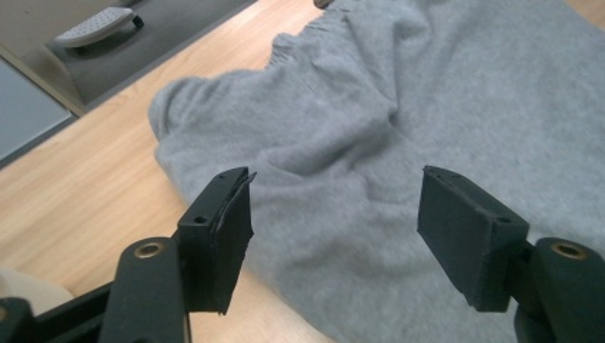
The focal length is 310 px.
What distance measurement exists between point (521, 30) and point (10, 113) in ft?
5.046

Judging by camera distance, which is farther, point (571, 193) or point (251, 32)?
point (251, 32)

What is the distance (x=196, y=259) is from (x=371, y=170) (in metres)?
0.167

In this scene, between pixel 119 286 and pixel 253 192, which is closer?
pixel 119 286

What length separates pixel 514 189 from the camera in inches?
7.71

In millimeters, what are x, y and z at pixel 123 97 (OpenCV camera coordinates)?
(-199, -81, 340)

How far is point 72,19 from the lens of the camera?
1101 millimetres

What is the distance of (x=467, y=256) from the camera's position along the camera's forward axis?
0.078 m

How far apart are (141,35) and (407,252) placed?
6.084 ft

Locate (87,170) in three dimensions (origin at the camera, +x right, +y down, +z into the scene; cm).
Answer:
(-20.4, 0.0, 29.1)

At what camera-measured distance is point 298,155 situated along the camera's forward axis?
0.688 ft

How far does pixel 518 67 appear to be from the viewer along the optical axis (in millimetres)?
228

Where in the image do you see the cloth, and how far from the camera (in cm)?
(428, 86), 23.3 cm

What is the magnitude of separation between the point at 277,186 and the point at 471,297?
130 mm

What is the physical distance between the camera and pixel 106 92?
140.9cm

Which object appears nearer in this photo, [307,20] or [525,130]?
[525,130]

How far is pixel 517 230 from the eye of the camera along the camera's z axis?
68mm

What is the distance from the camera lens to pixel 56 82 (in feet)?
4.162
